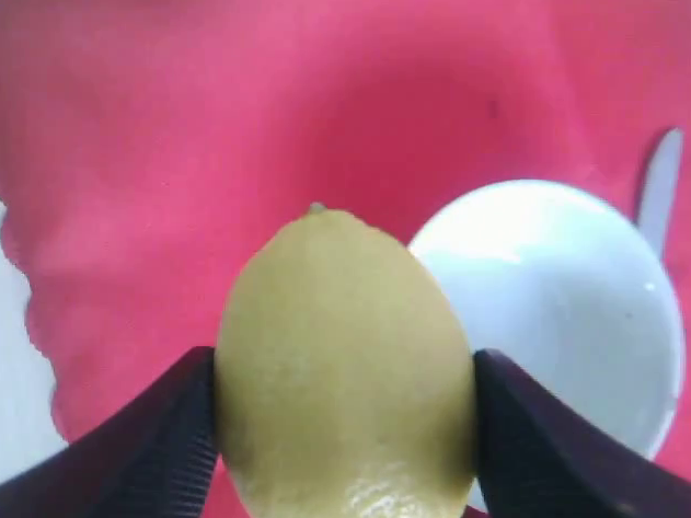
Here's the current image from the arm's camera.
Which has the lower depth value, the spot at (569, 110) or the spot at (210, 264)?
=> The closer one is the spot at (210, 264).
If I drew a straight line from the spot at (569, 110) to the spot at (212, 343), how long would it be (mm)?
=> 214 mm or so.
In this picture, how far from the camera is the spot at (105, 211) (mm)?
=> Around 223 mm.
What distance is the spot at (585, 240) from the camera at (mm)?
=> About 237 mm.
